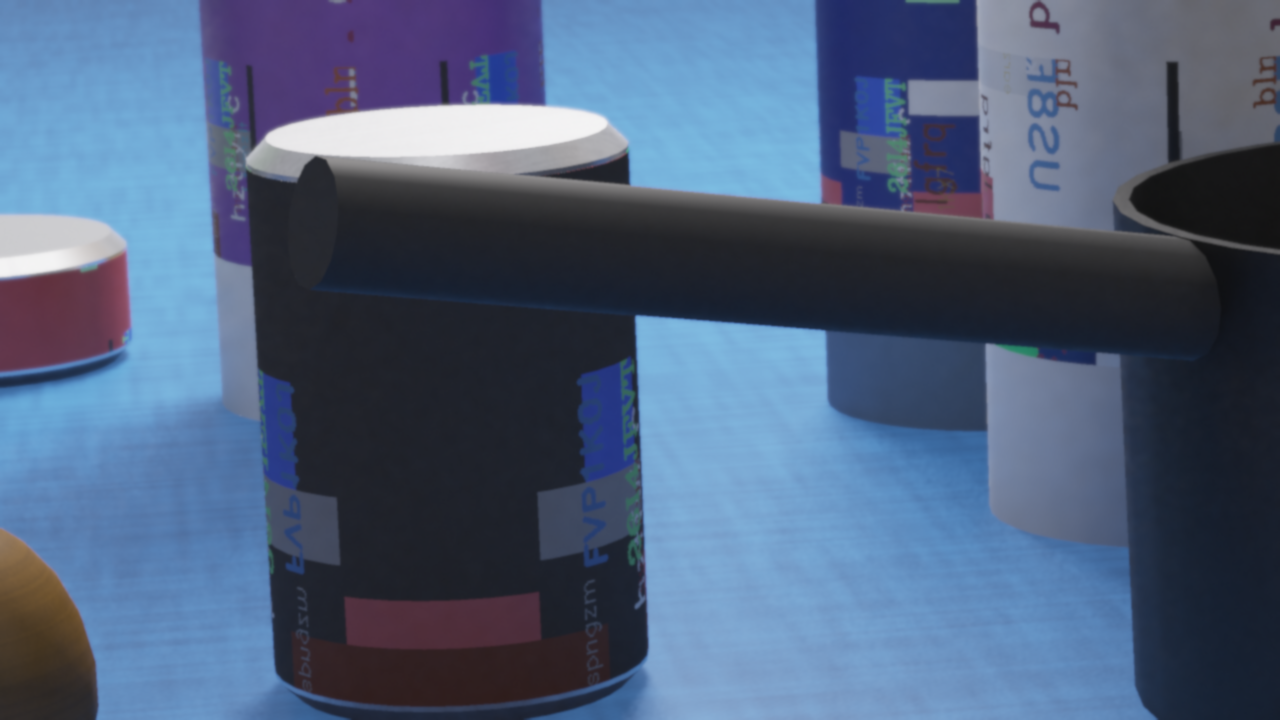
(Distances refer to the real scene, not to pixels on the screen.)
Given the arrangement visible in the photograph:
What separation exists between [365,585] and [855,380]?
0.942 feet

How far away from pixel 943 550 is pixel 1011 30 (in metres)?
0.11

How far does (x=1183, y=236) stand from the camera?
791mm

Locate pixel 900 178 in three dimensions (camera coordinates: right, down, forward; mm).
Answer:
(64, -44, 1078)

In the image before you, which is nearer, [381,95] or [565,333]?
[565,333]

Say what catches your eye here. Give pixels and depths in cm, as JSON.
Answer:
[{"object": "can", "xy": [446, 454], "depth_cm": 82.8}]

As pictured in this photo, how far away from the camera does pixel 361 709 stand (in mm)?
843

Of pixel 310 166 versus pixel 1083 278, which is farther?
pixel 1083 278

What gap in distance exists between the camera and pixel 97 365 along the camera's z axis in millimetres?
1200

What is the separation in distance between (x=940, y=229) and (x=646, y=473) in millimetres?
297

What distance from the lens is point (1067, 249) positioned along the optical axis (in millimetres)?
773

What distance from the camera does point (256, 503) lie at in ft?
3.40

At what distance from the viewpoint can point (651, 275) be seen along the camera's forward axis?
0.74m

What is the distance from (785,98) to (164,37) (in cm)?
37.9

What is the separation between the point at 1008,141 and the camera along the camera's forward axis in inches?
38.00

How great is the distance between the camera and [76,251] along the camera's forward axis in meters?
1.19

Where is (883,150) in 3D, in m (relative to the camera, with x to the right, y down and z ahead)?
(0.059, -0.051, 1.080)

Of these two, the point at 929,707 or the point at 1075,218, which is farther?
the point at 1075,218
